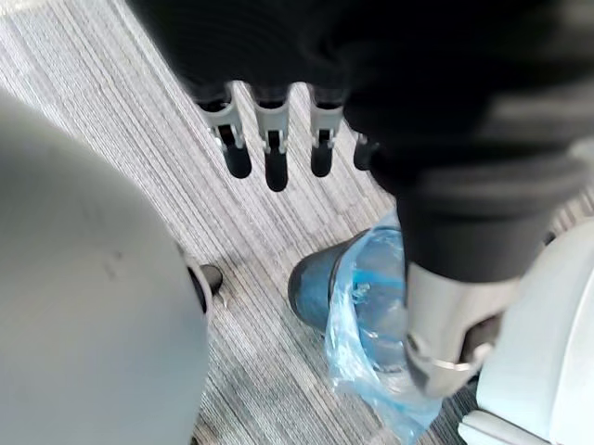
**For this image, is the spot at (503, 99) less than 2 cm away from the camera? (Y/N)**
N

**Could you work out the distance between the spot at (331, 214) and the spot at (503, 99)? [cm]**
~63.7 cm

**The spot at (185, 365) — depth? [cm]**
~13.6 cm

**What distance separates the spot at (331, 214) from the camera? [cm]**
~67.8 cm

**Quick sanity check: the spot at (371, 197) more than 120 cm out from the camera? (Y/N)**
N

**Depth estimate for the spot at (16, 360), please. [cm]**
~7.7 cm

**Determine whether the spot at (109, 138) is positioned at a distance of less than 130 cm from the camera. (Y/N)**
Y

**Tell me how far it is between the spot at (16, 360) and the spot at (185, 365). [cm]**
~7.0 cm

